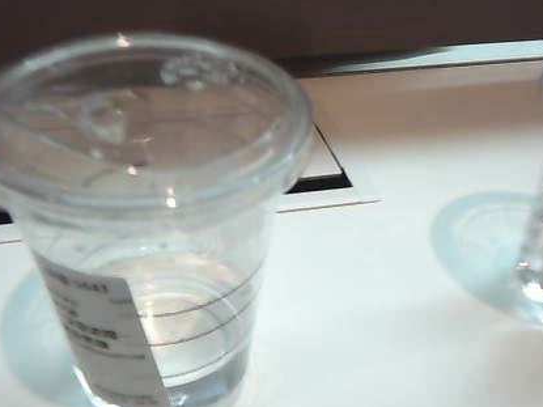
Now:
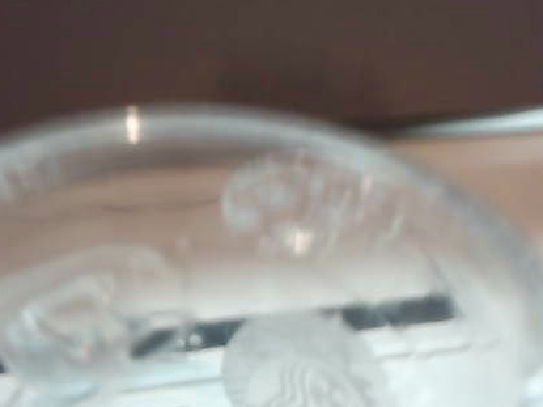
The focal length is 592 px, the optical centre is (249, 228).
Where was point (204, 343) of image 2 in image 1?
hidden
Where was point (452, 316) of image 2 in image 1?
[345, 185]
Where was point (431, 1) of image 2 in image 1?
out of view
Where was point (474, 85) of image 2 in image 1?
[379, 28]
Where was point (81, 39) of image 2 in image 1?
out of view
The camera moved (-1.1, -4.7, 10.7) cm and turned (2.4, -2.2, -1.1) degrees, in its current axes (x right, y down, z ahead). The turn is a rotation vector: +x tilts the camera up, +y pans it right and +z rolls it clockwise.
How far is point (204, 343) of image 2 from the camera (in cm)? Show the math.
In image 1: hidden, so can't triangulate
Depth by eye ≈ 23.0 cm
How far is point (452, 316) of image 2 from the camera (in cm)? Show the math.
In image 1: (345, 185)
Lens distortion: small
Corrected for the turn = (345, 185) rotated by (-2.4, 2.2, 1.1) degrees = (369, 212)
Parallax in y = 212 - 316 = -104 px
Pixels from centre = 212 - 228 = -16 px
Depth = (focal length * move down - pixels from centre * move ahead) / parallax = (592 * (-4.7) - (-16) * 10.7) / (-104) = (-2782.4 - (-171.2)) / (-104) = -2611.2 / (-104) = 25.1 cm
